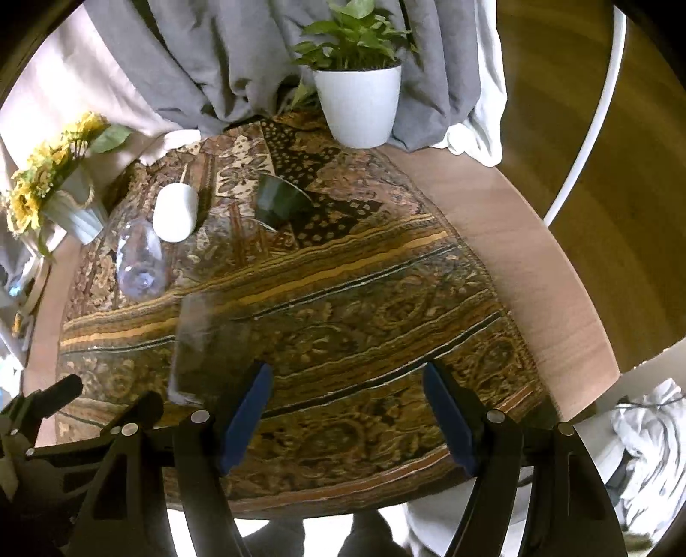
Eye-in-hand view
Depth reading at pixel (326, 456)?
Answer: approximately 18.9 cm
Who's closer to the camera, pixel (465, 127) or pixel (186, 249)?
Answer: pixel (186, 249)
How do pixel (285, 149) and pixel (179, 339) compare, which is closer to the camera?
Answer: pixel (179, 339)
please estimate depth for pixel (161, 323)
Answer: approximately 26.0 cm
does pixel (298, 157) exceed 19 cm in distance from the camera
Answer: yep
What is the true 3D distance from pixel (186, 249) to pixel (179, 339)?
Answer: approximately 13.7 cm
